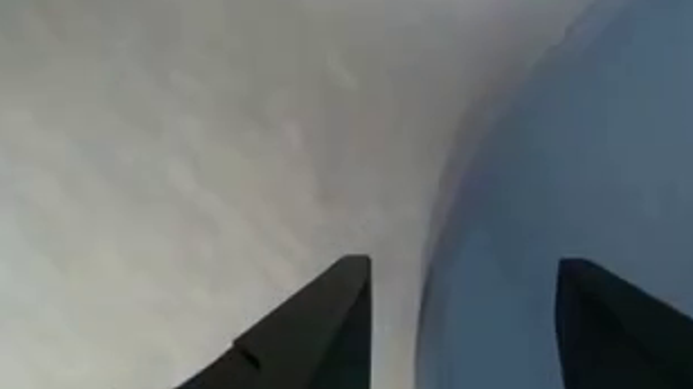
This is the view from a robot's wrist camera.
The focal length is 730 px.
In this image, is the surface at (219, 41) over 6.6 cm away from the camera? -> Yes.
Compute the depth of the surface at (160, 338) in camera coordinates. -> 19 cm.
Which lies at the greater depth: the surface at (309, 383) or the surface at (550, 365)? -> The surface at (550, 365).
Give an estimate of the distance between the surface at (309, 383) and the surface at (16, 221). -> 13 cm.
